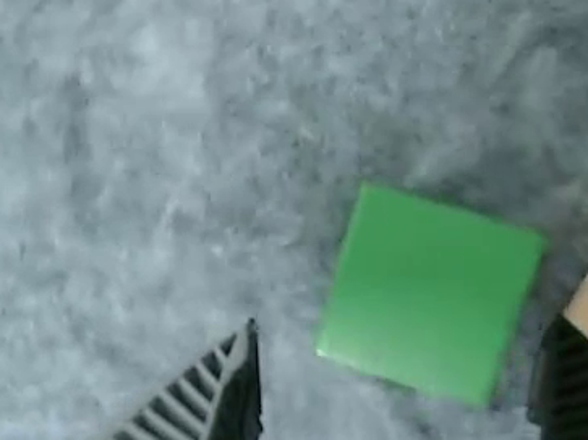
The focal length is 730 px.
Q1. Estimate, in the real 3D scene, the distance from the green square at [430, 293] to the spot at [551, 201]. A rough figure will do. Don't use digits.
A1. Three centimetres.

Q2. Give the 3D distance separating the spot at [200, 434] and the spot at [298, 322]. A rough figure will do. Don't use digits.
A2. Six centimetres.

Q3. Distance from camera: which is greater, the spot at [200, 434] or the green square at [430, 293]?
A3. The green square at [430, 293].

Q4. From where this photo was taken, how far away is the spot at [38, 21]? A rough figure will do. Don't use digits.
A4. Fifteen centimetres.

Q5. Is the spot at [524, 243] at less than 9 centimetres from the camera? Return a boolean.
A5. False

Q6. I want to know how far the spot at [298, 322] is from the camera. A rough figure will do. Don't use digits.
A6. Fifteen centimetres.

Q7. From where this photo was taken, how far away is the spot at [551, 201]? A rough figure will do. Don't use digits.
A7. Fourteen centimetres.

